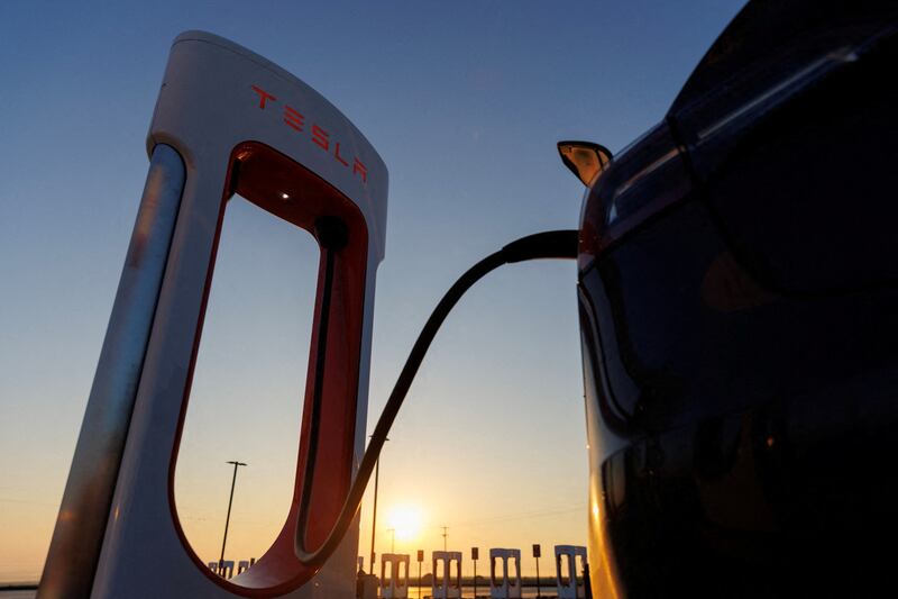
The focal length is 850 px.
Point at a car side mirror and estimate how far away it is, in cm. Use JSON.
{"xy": [585, 159], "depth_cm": 384.6}
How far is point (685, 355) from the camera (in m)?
3.004
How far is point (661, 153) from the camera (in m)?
3.209
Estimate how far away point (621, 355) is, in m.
3.184
